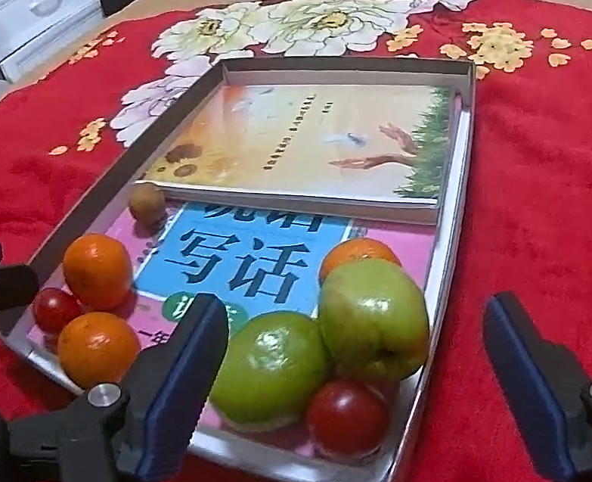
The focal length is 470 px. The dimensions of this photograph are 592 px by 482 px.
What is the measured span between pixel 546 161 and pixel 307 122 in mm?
168

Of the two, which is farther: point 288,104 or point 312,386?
point 288,104

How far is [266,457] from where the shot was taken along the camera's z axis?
0.175 metres

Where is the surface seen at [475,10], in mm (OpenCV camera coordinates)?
(178, -229, 399)

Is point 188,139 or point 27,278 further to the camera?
point 188,139

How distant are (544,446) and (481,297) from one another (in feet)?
0.450

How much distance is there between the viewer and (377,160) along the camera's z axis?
0.278m

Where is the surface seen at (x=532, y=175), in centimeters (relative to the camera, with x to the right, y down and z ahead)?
(13.7, -3.6, 24.3)

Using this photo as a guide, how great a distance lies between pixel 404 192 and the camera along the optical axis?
9.76 inches

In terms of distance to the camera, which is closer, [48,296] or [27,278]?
[27,278]

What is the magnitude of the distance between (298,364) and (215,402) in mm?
36

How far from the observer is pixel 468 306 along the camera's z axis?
0.201m

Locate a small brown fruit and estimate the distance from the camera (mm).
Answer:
[147,203], 280 mm

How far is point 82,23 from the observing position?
4.459 feet

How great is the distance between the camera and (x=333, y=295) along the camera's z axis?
16.3cm

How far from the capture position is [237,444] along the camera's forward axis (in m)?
0.181

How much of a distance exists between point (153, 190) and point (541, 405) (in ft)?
0.840

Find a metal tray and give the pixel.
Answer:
[441, 275]

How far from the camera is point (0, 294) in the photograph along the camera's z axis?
16.8 cm
